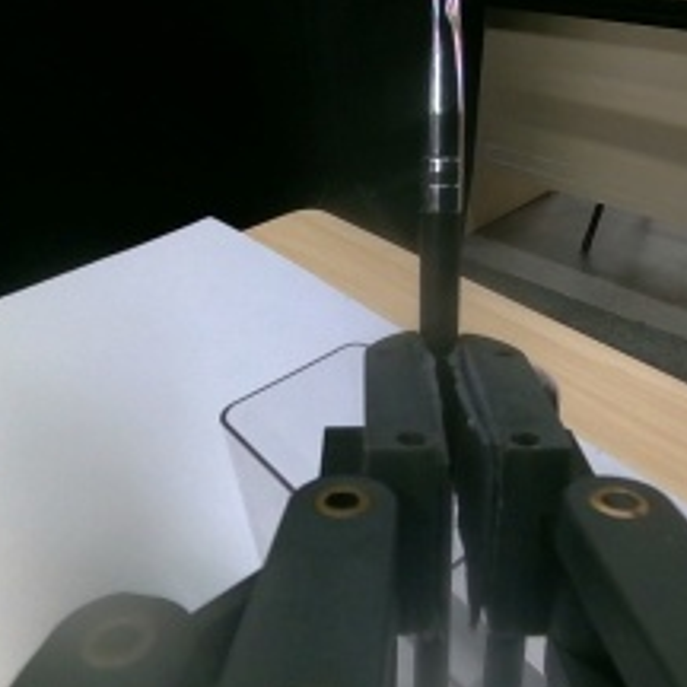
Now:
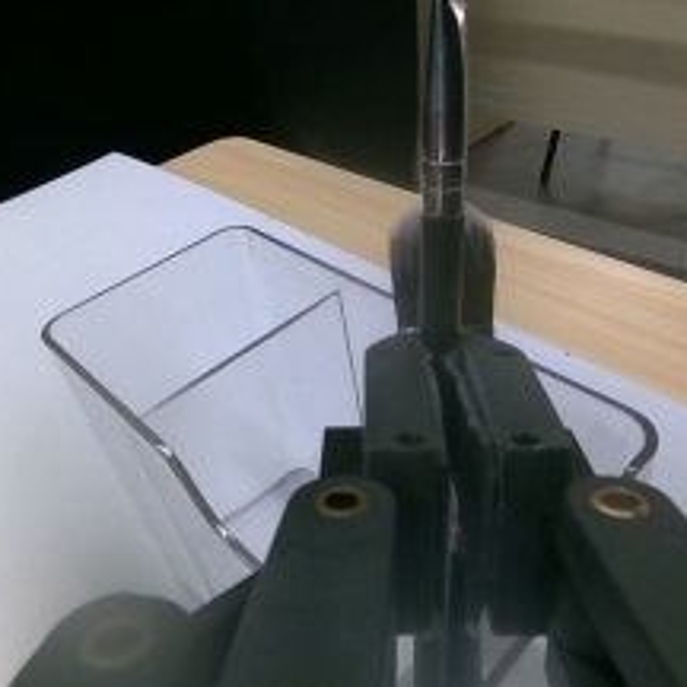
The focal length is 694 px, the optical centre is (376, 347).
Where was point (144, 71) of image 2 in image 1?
[226, 129]
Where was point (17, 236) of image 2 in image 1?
[121, 289]
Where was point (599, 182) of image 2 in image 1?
[638, 256]
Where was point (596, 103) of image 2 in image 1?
[641, 183]
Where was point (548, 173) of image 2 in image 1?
[589, 243]
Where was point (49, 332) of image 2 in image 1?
[212, 417]
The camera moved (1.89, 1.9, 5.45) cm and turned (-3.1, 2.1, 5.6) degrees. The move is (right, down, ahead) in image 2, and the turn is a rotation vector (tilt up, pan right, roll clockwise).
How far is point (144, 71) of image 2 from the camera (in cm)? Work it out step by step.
In image 1: (226, 129)
Lens distortion: small
Without the rotation = (226, 129) rotated by (3.1, -2.1, -5.6) degrees = (173, 102)
Disparity in y = 102 - 71 = 31 px
Pixels from centre = 102 - 347 = -245 px
Depth = (focal length · move down - pixels from centre · move ahead) / disparity = (694 · 1.9 - (-245) · 5.45) / 31 = (1318.6 - (-1335.25)) / 31 = 2653.85 / 31 = 85.6 cm
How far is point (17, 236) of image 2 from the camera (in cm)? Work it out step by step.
In image 1: (121, 289)
Lens distortion: small
Without the rotation = (121, 289) rotated by (3.1, -2.1, -5.6) degrees = (84, 277)
Disparity in x = 84 - 17 = 67 px
Pixels from centre = 84 - 376 = -292 px
Depth = (focal length · move right - pixels from centre · move ahead) / disparity = (694 · 1.89 - (-292) · 5.45) / 67 = (1311.66 - (-1591.4)) / 67 = 2903.06 / 67 = 43.3 cm
